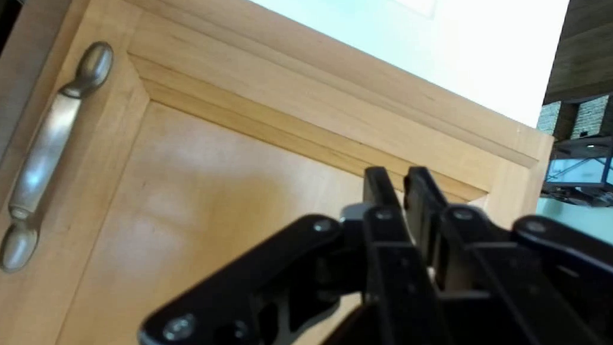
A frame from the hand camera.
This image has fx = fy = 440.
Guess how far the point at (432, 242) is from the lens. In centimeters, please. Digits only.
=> 13.6
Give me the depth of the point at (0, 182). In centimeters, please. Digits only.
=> 22.8
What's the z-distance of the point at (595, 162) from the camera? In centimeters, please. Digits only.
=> 318.3
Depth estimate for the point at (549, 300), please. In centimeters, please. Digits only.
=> 8.5
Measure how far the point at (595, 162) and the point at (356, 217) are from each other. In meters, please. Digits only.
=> 3.722
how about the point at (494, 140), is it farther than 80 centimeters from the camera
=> no
